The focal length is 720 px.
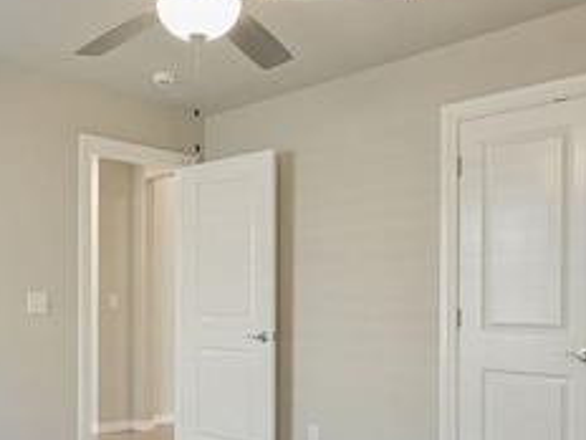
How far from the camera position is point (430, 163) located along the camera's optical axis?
381cm

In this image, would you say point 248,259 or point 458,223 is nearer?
point 458,223

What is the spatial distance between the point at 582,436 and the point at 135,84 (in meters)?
2.91

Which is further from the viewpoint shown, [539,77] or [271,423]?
[271,423]

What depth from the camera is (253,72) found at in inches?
159

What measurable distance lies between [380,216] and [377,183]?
0.58 ft

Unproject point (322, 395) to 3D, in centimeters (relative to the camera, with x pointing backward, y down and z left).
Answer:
(-412, 102, -15)

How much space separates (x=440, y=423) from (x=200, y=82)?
2275 millimetres

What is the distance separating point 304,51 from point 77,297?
1.81 meters

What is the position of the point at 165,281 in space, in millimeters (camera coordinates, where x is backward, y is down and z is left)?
(-6332, 568, 1172)

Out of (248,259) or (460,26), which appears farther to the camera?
(248,259)

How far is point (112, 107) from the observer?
4302mm

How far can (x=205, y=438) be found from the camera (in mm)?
4453

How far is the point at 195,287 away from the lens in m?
4.63

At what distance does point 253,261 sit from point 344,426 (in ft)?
3.59

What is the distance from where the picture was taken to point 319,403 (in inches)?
162

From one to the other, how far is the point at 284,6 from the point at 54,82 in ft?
5.01

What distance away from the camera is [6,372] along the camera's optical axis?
3.60 m

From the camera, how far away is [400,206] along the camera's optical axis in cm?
390

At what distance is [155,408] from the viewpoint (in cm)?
621

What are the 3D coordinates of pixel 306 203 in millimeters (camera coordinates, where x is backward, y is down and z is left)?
(-4294, -78, -51)
